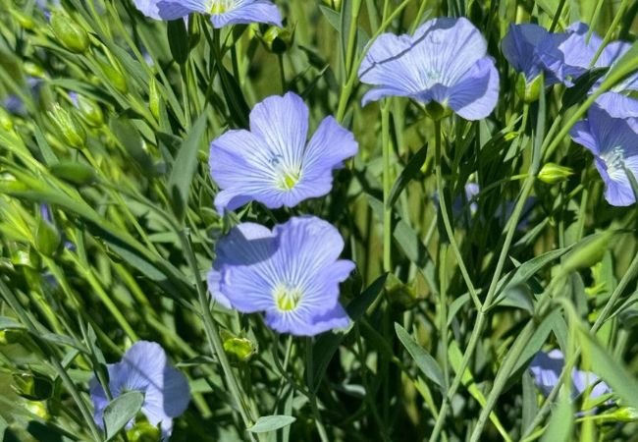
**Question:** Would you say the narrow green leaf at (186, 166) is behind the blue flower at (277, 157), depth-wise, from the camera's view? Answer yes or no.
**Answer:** no

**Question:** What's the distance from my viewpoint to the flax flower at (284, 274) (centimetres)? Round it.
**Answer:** 25 cm

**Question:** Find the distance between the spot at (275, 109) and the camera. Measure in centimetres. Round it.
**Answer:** 26 cm

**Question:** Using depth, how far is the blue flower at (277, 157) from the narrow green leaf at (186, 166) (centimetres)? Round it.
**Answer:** 5 cm

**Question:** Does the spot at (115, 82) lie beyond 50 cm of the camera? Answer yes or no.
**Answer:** no

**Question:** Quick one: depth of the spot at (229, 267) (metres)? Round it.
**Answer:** 0.24 m

